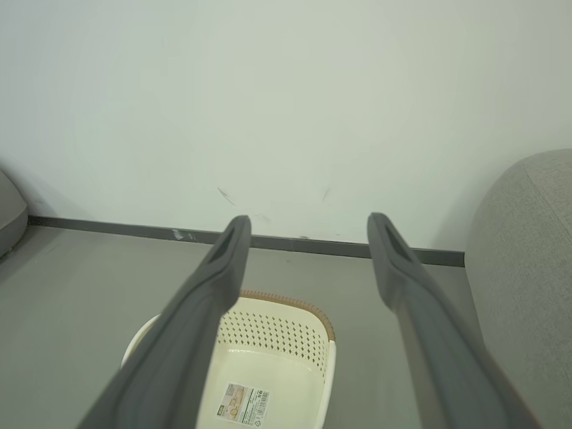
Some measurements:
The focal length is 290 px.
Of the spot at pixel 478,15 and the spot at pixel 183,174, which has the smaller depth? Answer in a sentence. The spot at pixel 478,15 is closer.
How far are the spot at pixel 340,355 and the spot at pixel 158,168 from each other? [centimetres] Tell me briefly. Around 58.7cm, point to point.
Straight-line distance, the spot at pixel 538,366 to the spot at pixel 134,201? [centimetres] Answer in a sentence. My estimate is 88.7cm.
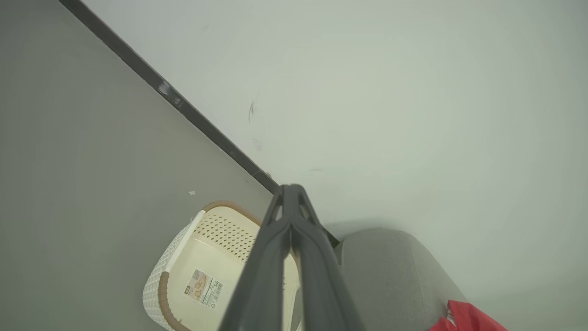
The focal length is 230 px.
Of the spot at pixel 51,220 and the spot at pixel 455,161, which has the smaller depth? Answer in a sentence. The spot at pixel 51,220 is closer.
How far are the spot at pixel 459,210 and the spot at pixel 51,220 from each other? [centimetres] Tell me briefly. Around 95.7cm, point to point.
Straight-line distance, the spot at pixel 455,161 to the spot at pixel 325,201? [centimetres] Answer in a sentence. My estimate is 39.0cm.
